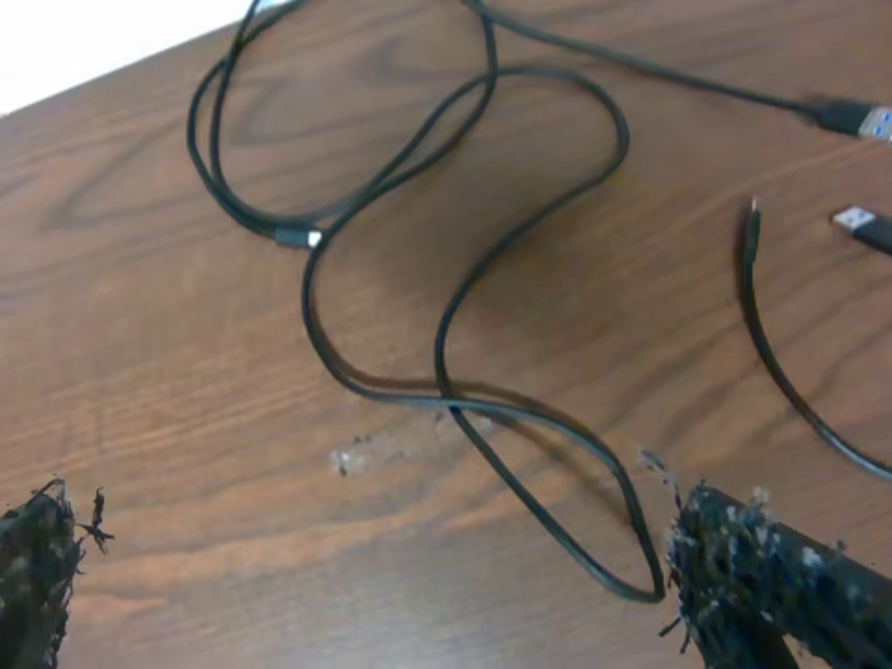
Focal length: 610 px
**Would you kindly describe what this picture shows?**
The picture shows black USB cables lying on a brown wood-grain surface, with the dark, ragged-looking tips of a gripper at the lower corners.

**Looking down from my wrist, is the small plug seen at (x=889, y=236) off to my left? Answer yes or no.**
no

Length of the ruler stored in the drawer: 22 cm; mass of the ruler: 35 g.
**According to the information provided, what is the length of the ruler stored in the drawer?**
The length of the ruler is 22 cm.

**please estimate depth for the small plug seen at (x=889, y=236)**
264 mm

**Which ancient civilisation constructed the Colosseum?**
The Colosseum was constructed by the ancient Romans.

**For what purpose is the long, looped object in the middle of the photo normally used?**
Charging devices or transferring data.

